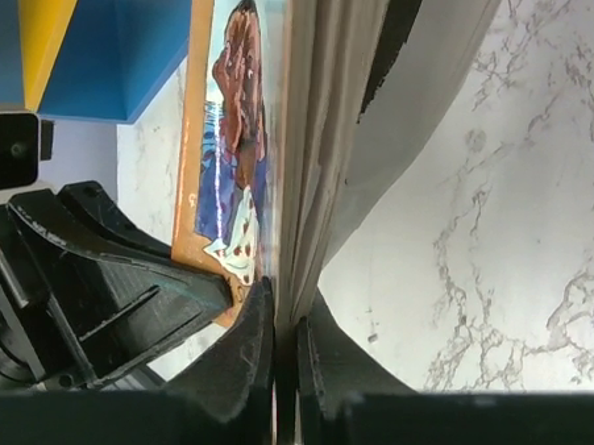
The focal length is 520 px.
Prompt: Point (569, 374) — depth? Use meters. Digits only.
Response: 0.239

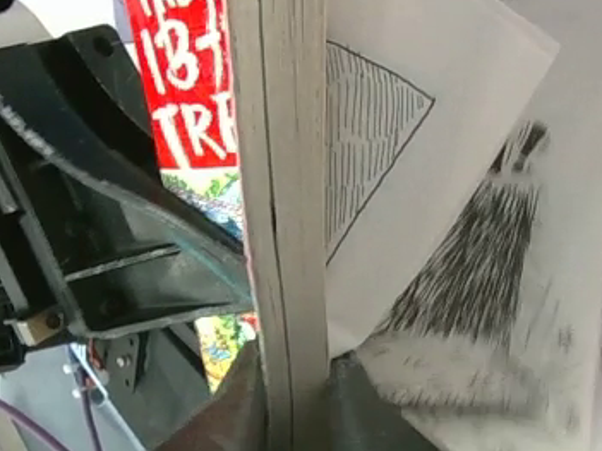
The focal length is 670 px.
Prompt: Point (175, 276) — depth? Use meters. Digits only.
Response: 0.214

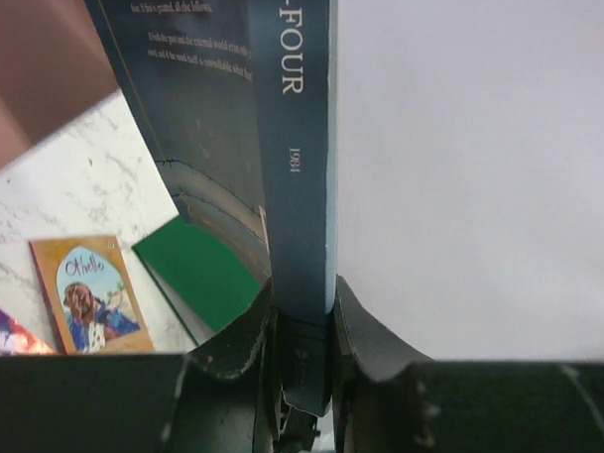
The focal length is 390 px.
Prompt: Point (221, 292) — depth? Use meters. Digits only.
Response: 0.778

